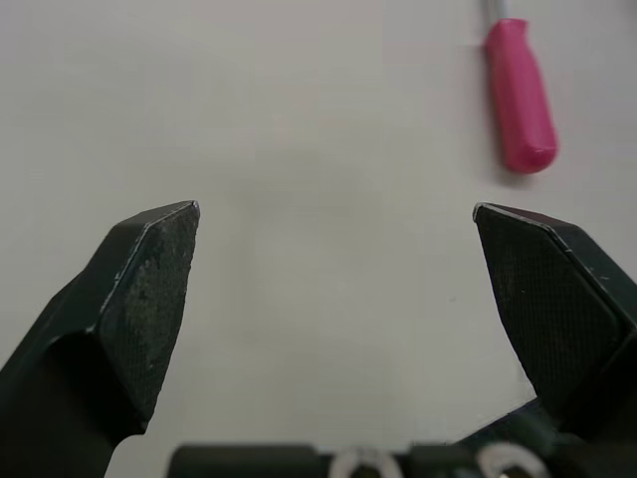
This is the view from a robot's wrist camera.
<question>Which of the two, the spot at x=496, y=145 or the spot at x=578, y=270, is further from the camera?</question>
<answer>The spot at x=496, y=145.</answer>
<question>Which of the two, the spot at x=177, y=274 or the spot at x=480, y=152, is further from the camera?</question>
<answer>The spot at x=480, y=152.</answer>
<question>please estimate depth for the spot at x=170, y=303
Roughly is fine.</question>
<answer>8 cm.</answer>
<question>Depth of the spot at x=178, y=265 from the viewer? Roughly is fine.</question>
<answer>8 cm.</answer>
<question>Would you say the spot at x=127, y=253 lies more than 9 cm from where the camera is? (Y/N)</question>
<answer>N.</answer>
